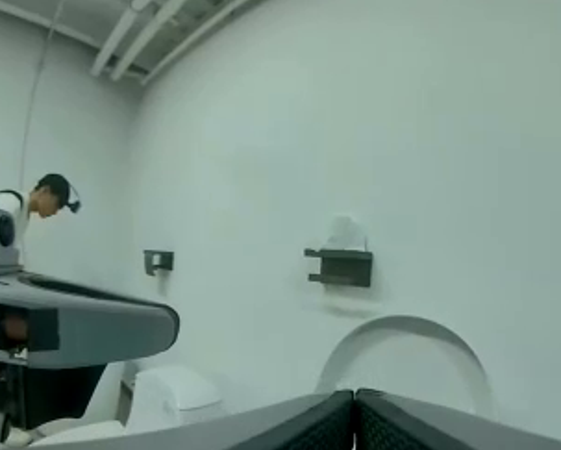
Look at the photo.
Order the surface at (460, 250) and the small black holder near (341, 265) by distance to the camera: which is closest? surface at (460, 250)
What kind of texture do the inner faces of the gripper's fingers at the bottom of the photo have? a bumpy, grid-like texture
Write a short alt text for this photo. Robot gripper facing a white bathroom wall
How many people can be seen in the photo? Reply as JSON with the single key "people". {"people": 1}
Does the camera see the surface at (236, 265) from a shorter distance than the surface at (132, 241)? Write 1 for yes and 0 for no. 1
